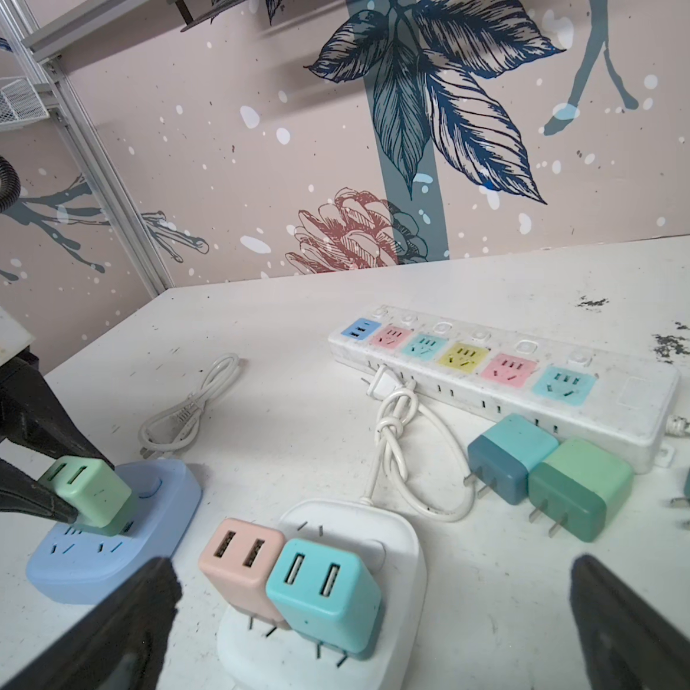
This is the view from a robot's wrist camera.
**If a robot told to pick up whichever of the pink plug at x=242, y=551 or the long white power strip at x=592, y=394 is on the left grabbed the wrong one, which did it grab?**
the long white power strip

**After a quarter turn to the left, which edge would the long white power strip be closer to, the top or bottom?**
top

**Scanning the photo from right to left, which object comes up first: the blue socket block at x=513, y=446 or the pink plug?**
the blue socket block

**If a marble started at the blue socket block at x=513, y=446 and rolled straight toward the left edge of the photo, would it cross the photo's centre line?**
yes

**If a depth map placed the long white power strip at the distance where the pink plug really is, would the mapped distance for the long white power strip be too low or too high?**
too low

